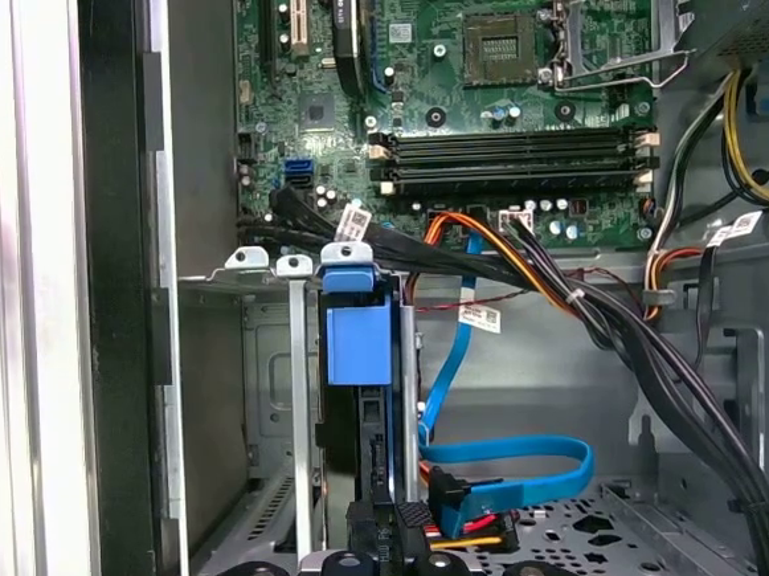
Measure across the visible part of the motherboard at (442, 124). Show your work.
Physical size ≈ 24.6 cm
Opposite edges: (238, 124), (653, 124)
Apparent size = 653 - 238 = 415 px
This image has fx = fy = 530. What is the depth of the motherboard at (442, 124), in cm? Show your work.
Distance from the camera = focal length · physical size / apparent size = 530 · 24.6 / 415 = 31.4 cm
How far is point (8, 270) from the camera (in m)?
0.360
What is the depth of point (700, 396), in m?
0.218
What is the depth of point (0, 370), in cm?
36.1
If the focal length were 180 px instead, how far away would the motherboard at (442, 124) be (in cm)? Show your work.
Distance from the camera = focal length · physical size / apparent size = 180 · 24.6 / 415 = 10.7 cm
